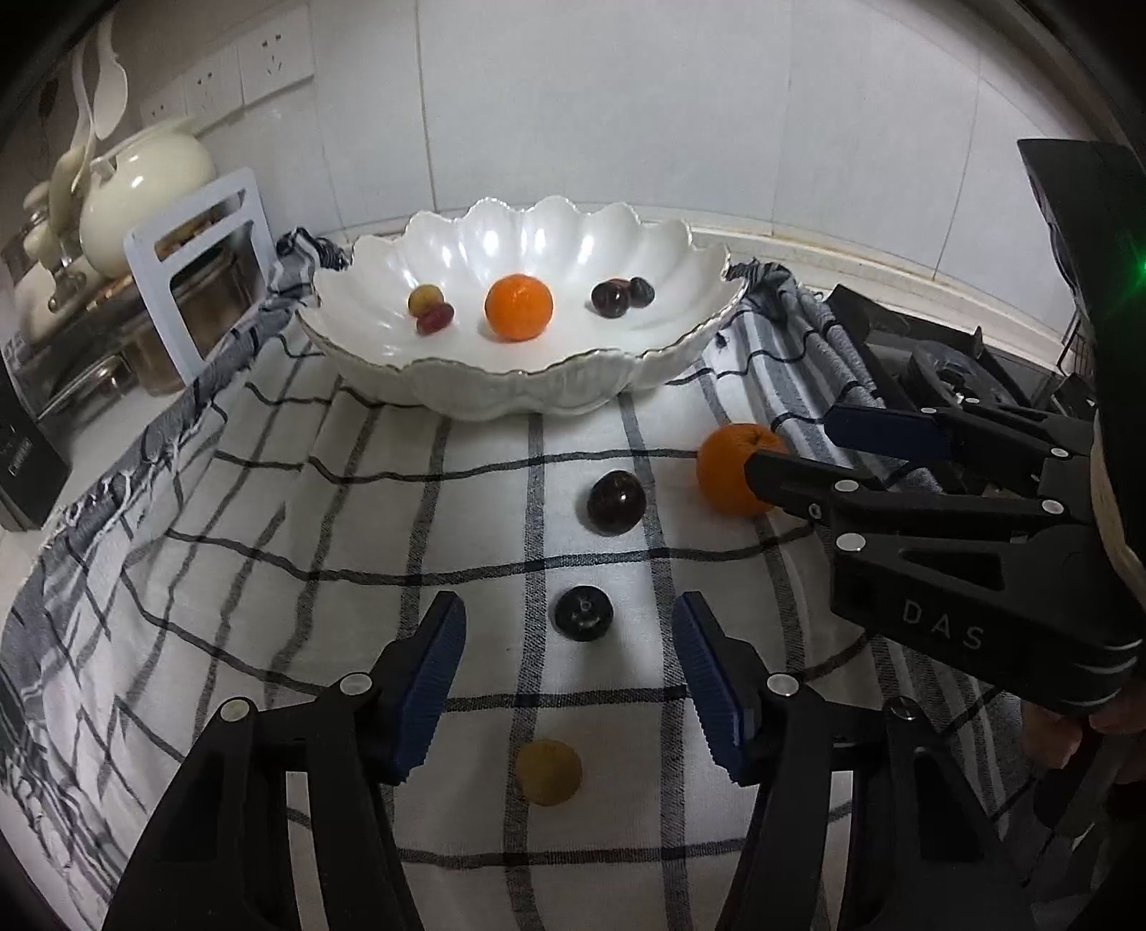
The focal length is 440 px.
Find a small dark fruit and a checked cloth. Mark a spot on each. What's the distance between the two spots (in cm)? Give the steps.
Small dark fruit: pixel (584, 611), depth ≈ 16.0 cm
Checked cloth: pixel (359, 515), depth ≈ 20.1 cm
Difference across the image ≈ 11.4 cm
Depth difference = 20.1 - 16.0 = 4.1 cm
Total distance = sqrt(difference across the image^2 + depth difference^2) = sqrt(11.4^2 + 4.1^2) = 12.1 cm
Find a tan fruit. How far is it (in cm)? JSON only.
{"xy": [549, 773], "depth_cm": 11.6}
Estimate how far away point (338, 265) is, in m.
0.355
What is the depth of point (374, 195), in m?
0.334
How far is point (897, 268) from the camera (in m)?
0.366
